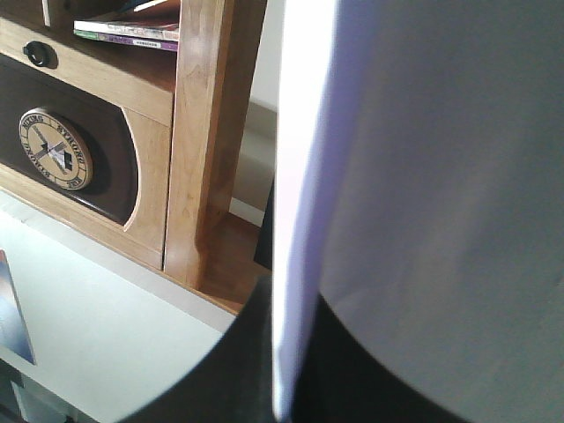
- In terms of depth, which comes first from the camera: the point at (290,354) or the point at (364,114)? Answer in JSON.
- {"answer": "point at (290,354)"}
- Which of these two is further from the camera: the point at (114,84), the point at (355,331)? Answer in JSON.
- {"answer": "point at (114,84)"}
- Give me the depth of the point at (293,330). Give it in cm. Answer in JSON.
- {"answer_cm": 9.6}
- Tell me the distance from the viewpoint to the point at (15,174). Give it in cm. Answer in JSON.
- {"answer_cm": 95.7}
